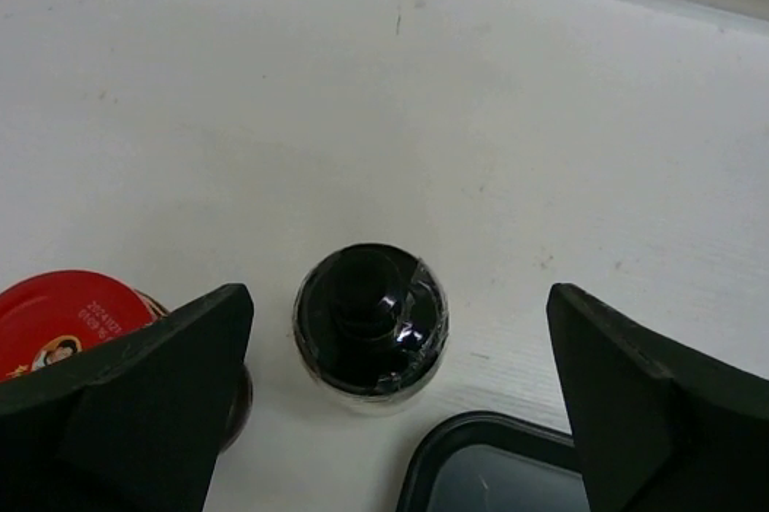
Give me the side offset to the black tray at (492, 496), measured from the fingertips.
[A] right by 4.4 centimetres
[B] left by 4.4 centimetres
A
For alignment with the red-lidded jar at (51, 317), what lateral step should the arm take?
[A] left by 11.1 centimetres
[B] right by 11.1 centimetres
A
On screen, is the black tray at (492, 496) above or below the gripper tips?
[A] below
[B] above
A
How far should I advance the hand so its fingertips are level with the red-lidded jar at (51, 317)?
1.1 centimetres
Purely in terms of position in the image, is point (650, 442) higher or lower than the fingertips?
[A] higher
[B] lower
B
